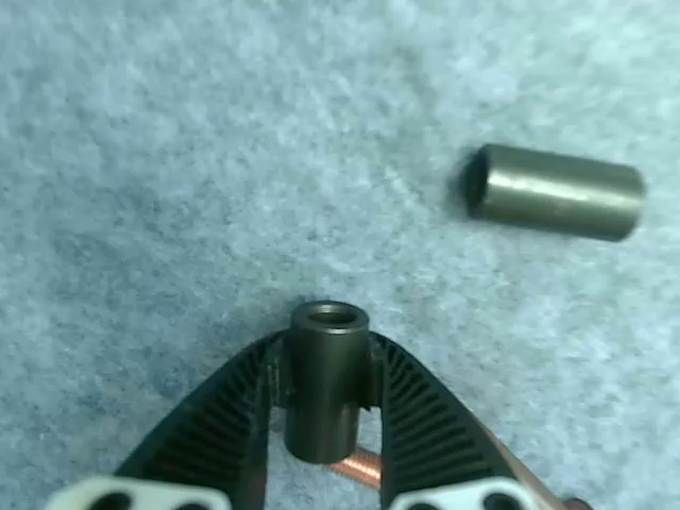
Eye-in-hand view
how wide the dull dark grey metal sleeve @ [324, 383] is?
1.6 cm
Check the length of the dull dark grey metal sleeve @ [324, 383].
A: 3.8 cm
B: 1.8 cm
C: 8.0 cm
A: 3.8 cm
Which is the more faraway one, the dull dark grey metal sleeve @ [324, 383] or the bolt @ [357, 465]?
A: the dull dark grey metal sleeve
B: the bolt
B: the bolt
